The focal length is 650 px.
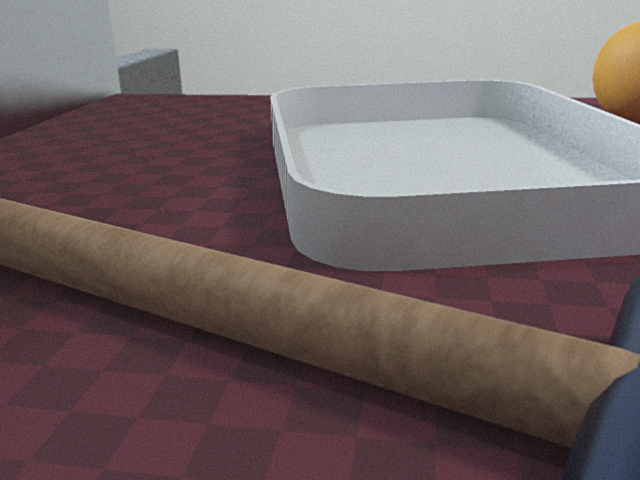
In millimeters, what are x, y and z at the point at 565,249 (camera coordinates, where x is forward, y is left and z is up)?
(249, -94, -4)

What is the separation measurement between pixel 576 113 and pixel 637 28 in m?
0.098

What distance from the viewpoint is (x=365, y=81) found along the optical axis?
10.473ft

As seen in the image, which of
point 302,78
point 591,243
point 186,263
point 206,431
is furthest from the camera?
point 302,78

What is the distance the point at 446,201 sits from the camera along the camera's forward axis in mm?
235

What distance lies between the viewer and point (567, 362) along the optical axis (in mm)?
143

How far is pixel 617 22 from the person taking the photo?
2.516 m

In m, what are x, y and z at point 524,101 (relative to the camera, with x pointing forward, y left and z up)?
(0.451, -0.143, 0.097)

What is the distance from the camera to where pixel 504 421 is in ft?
0.496

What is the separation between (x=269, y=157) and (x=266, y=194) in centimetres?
7.1

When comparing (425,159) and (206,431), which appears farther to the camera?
(425,159)

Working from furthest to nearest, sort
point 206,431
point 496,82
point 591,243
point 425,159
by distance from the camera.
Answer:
1. point 496,82
2. point 425,159
3. point 591,243
4. point 206,431

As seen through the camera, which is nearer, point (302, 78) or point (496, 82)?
point (496, 82)

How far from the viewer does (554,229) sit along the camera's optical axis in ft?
0.803

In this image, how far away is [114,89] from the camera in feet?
2.034

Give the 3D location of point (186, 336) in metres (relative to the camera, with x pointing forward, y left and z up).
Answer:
(0.203, 0.042, -0.030)

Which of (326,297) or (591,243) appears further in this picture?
(591,243)

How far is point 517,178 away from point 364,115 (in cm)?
15.9

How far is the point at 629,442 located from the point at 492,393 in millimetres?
37

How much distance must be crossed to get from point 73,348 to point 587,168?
0.912 feet

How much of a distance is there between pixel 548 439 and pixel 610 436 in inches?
1.24

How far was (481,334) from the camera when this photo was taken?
0.504ft

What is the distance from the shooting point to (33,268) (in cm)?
23.1
